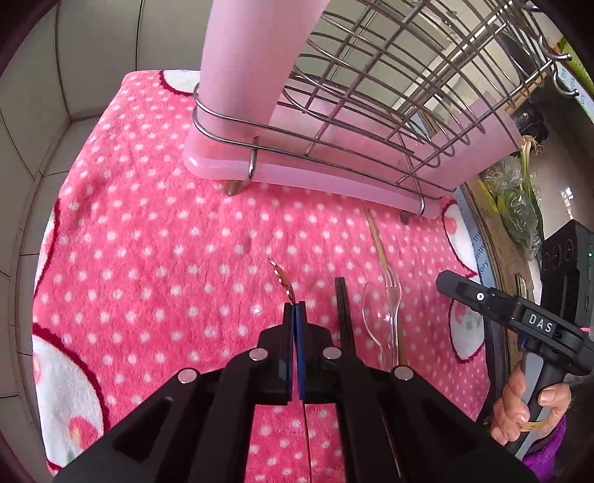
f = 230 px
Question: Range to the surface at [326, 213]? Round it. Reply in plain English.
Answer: The surface at [326, 213] has a depth from the camera of 20 cm.

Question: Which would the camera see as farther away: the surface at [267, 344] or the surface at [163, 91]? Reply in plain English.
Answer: In this photo, of the surface at [267, 344] and the surface at [163, 91], the more distant one is the surface at [163, 91].

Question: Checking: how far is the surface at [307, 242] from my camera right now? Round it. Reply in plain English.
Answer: Seen from the camera, the surface at [307, 242] lies at a depth of 18 cm.

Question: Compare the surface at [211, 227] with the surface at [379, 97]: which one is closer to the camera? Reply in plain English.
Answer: Comparing the surface at [211, 227] and the surface at [379, 97], the smaller distance from the camera belongs to the surface at [211, 227].

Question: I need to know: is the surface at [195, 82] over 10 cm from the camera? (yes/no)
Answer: Yes.

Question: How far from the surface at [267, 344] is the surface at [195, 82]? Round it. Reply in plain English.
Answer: Taking depth into account, the surface at [195, 82] and the surface at [267, 344] are 28 cm apart.

